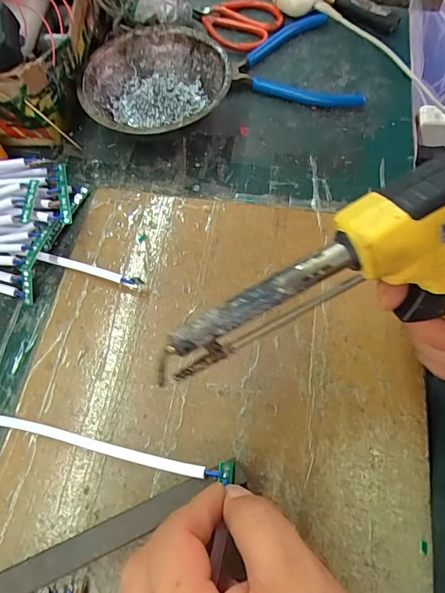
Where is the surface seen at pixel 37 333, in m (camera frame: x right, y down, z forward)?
(-0.131, 0.026, 0.298)

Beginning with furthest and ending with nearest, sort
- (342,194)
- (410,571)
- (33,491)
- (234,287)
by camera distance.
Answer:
(342,194) > (234,287) > (33,491) > (410,571)

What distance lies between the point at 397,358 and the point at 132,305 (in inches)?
7.32

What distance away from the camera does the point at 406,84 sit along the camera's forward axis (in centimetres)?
39.5

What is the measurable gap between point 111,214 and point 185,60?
0.172 m

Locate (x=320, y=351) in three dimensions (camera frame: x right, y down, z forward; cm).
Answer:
(6.6, 3.7, 28.1)

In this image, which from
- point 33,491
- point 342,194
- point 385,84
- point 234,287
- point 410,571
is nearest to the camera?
point 410,571

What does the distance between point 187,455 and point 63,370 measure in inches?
4.02

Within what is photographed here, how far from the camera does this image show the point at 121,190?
351 mm

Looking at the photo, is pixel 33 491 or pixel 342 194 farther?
pixel 342 194

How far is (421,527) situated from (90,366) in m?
0.223

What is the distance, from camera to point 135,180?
357mm

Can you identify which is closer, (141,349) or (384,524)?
(384,524)

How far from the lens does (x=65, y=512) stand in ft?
0.798

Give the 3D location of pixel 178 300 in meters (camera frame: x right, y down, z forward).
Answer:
(-0.032, 0.003, 0.302)

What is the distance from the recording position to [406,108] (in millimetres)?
380

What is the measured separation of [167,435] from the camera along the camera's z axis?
0.260 metres

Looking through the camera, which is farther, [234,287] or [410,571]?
[234,287]

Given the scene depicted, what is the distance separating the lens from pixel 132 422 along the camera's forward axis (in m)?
0.265

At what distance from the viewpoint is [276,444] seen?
256mm

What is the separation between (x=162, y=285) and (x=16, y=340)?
110mm

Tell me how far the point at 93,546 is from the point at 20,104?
324 mm

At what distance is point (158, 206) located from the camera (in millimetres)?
340
